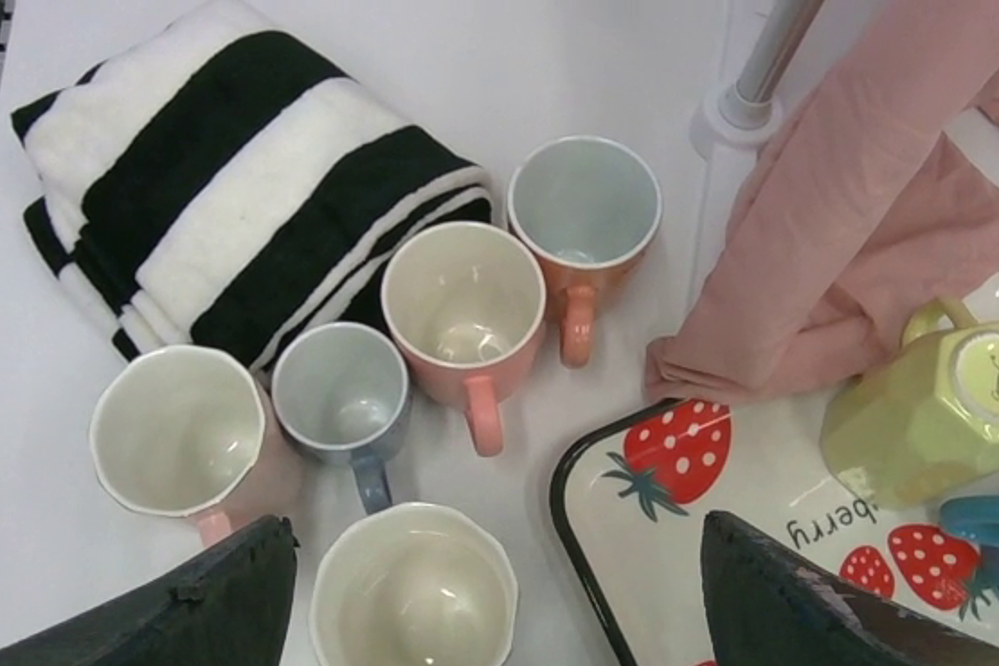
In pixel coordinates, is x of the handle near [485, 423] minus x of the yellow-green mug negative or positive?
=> Negative
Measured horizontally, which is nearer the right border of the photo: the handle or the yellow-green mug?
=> The yellow-green mug
